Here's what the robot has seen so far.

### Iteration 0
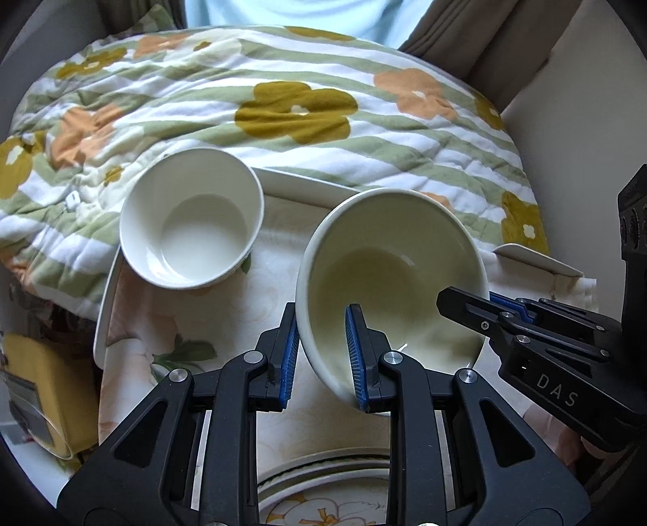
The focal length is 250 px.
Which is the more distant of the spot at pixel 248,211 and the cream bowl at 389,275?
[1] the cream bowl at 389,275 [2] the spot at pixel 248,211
2

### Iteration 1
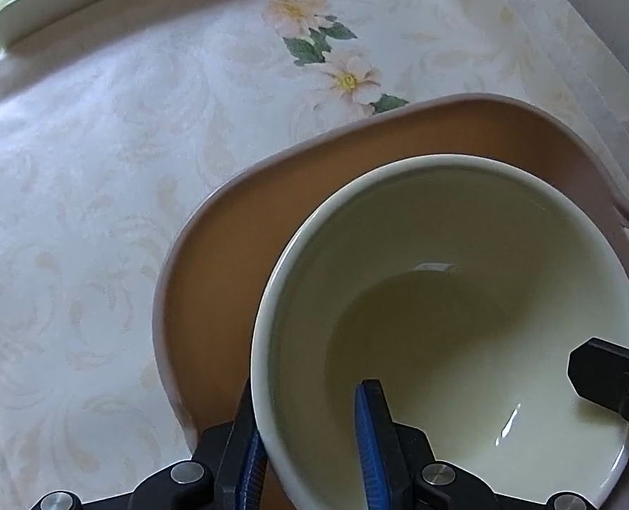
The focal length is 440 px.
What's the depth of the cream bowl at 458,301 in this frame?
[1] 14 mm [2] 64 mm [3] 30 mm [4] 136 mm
4
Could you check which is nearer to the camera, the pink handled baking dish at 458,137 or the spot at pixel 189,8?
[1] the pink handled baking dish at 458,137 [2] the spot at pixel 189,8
1
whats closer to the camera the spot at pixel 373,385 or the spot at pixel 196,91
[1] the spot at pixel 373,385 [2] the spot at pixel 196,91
1
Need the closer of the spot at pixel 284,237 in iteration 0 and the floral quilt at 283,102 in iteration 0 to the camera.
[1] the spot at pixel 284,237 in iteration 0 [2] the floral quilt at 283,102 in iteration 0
1

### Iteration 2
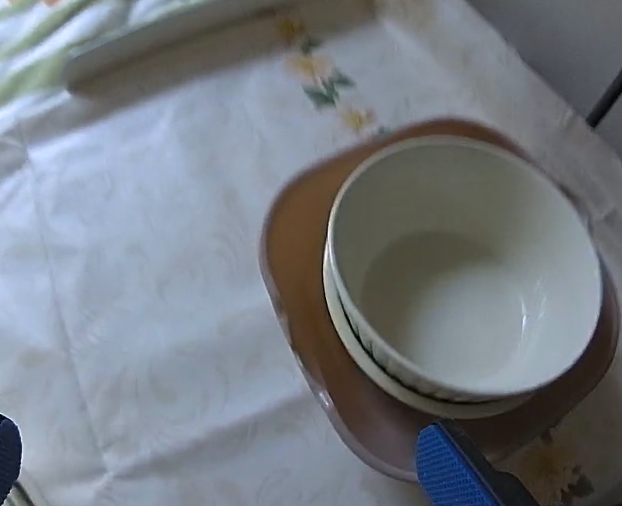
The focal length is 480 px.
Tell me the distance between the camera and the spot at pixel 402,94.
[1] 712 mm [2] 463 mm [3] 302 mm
3
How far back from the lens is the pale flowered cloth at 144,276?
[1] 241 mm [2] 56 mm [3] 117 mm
1
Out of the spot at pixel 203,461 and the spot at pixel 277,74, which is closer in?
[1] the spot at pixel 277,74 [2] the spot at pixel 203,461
2
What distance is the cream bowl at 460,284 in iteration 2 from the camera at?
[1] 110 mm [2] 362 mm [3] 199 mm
3
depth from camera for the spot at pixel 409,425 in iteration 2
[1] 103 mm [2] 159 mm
2
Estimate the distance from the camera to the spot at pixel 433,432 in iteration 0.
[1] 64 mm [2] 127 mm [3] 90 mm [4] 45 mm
4
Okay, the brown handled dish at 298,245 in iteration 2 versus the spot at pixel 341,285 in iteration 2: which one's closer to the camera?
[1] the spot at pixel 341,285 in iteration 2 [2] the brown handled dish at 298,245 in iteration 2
1
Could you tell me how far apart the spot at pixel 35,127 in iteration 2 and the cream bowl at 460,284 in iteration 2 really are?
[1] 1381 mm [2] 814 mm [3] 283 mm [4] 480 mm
3
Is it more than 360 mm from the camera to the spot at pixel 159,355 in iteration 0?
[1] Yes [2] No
2
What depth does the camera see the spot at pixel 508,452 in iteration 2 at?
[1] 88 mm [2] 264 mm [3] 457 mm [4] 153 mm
4
